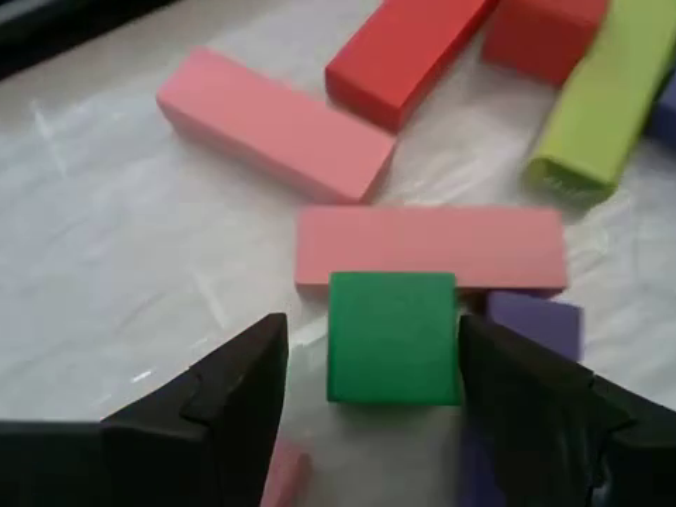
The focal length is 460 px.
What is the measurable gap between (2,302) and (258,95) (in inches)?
3.93

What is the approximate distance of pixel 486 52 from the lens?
159 mm

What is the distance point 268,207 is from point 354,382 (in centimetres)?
6.9

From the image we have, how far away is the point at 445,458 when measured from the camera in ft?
0.394

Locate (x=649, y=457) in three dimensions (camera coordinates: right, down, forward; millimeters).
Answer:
(34, 23, 51)

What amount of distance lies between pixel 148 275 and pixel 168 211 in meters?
0.021

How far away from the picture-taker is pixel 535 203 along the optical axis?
0.143m

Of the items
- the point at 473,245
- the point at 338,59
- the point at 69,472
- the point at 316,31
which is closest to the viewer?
the point at 69,472

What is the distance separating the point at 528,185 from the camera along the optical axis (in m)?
0.145

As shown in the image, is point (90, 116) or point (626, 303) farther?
point (90, 116)

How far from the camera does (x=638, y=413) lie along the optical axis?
0.206 ft

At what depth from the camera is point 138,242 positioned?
13.9cm

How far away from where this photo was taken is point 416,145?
0.489ft

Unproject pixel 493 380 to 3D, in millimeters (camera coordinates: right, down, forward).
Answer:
(29, 24, 87)

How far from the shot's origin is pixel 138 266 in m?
0.136

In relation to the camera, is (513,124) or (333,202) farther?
(513,124)

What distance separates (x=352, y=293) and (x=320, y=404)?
4.3 centimetres
